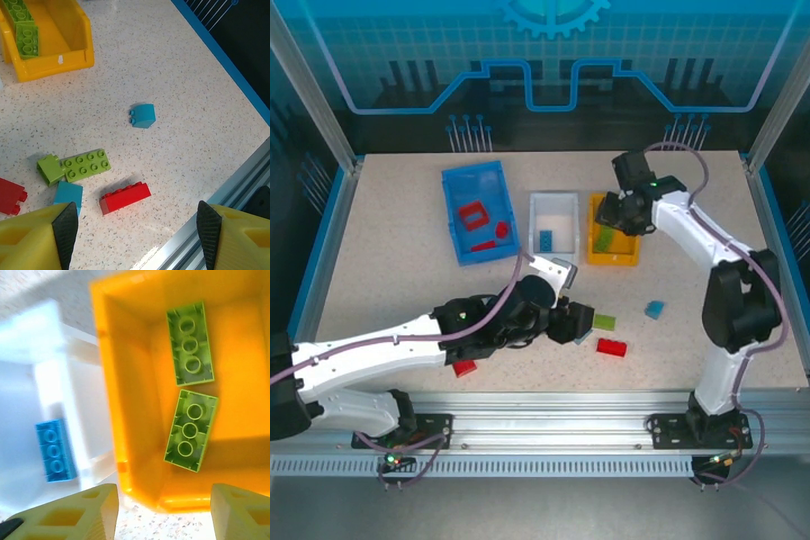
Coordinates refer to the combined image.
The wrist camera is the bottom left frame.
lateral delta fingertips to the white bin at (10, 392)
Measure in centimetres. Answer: 15.4 cm to the left
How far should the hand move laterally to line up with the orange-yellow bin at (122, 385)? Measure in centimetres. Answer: 2.7 cm to the left
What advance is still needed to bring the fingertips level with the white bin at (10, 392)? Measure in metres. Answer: About 0.142 m
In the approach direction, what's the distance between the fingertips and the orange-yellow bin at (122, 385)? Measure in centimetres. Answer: About 7.4 cm
